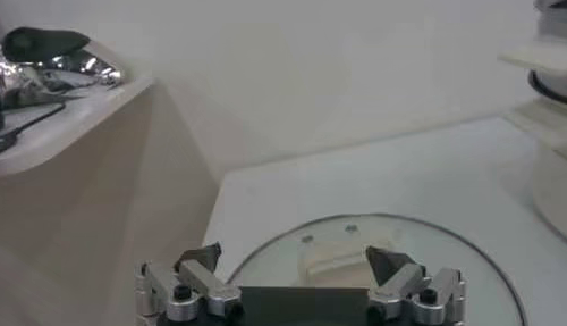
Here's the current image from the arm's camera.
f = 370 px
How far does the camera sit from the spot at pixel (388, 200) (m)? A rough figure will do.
0.50 meters.
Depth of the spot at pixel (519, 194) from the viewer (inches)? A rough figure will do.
18 inches.
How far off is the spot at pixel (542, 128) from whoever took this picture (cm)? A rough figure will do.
31 centimeters.
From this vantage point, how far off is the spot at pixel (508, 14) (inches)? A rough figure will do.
23 inches.
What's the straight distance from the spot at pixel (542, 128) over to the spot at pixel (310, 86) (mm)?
380 millimeters.
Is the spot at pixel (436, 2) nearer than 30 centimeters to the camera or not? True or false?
False.
